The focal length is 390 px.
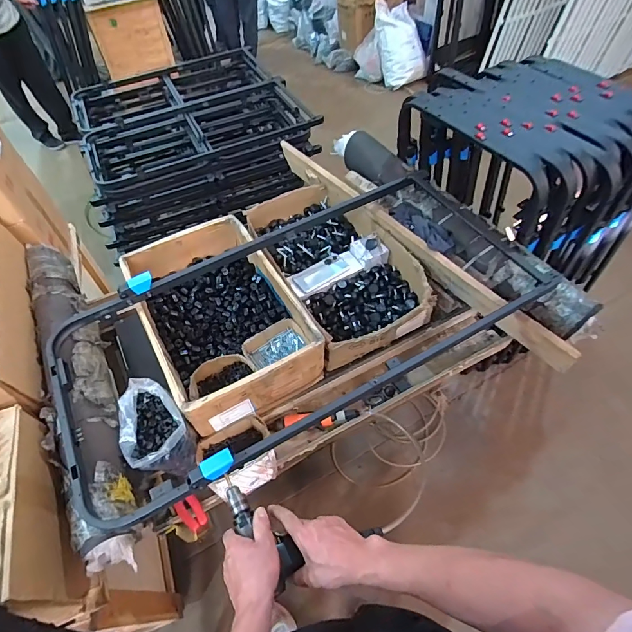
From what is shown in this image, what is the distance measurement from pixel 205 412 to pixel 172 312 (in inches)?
14.42

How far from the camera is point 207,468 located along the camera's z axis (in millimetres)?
633

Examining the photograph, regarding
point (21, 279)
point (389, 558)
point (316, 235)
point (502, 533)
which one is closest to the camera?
point (389, 558)

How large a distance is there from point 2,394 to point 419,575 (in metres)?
0.802

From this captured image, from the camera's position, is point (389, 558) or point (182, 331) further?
point (182, 331)

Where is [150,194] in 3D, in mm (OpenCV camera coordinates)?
(-751, -547, 1731)

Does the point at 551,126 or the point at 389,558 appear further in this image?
the point at 551,126

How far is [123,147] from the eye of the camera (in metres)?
2.024

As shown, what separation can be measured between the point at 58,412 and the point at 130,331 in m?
0.429

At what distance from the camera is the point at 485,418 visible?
5.102ft

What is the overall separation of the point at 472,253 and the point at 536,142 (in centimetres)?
29.1

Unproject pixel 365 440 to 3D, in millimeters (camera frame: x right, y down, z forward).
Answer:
(195, 500, 1553)

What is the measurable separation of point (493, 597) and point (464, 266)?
2.648ft

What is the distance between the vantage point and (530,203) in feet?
3.158

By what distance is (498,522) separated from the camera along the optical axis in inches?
56.75

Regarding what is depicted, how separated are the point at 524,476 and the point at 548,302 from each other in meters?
0.853

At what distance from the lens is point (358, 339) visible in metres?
0.914

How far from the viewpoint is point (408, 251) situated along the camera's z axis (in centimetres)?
109.6

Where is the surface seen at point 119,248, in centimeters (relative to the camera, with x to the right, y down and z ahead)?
(-100.8, -34.6, 194.4)

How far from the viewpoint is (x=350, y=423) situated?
37.27 inches

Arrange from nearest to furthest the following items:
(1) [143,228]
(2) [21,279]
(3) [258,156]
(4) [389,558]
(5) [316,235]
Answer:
(4) [389,558]
(2) [21,279]
(5) [316,235]
(1) [143,228]
(3) [258,156]

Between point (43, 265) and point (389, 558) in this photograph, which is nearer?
point (389, 558)

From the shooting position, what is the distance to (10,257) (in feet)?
3.182
